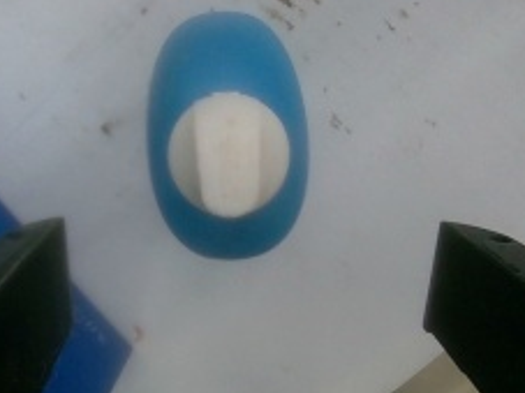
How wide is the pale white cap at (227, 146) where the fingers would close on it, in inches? Approximately 1.2 in
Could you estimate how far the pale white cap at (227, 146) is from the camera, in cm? Approximately 12.6 cm
